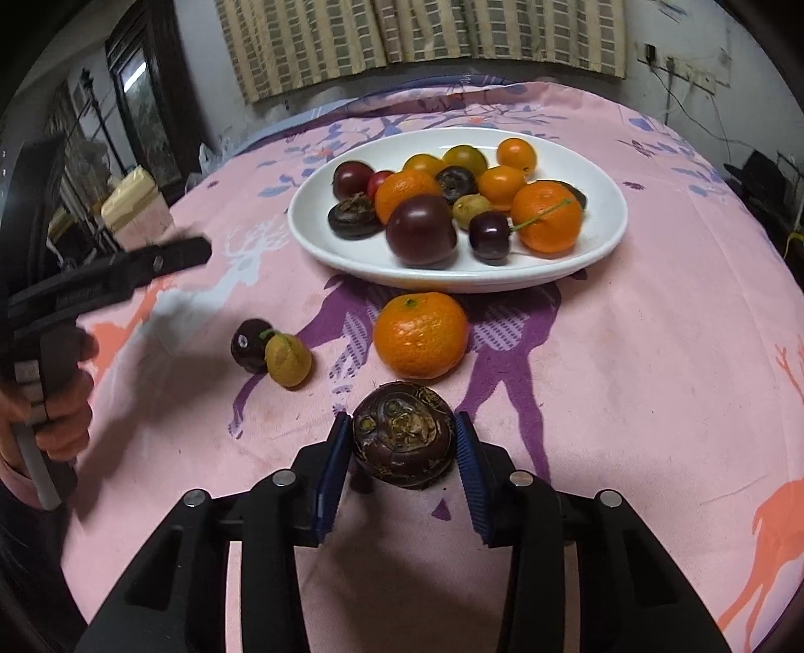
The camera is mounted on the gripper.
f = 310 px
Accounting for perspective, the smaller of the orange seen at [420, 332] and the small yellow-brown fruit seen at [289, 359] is the small yellow-brown fruit.
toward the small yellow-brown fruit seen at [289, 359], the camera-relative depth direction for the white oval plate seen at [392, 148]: closer
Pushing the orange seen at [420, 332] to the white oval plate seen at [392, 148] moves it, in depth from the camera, farther
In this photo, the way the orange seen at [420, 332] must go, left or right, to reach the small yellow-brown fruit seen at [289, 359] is left.
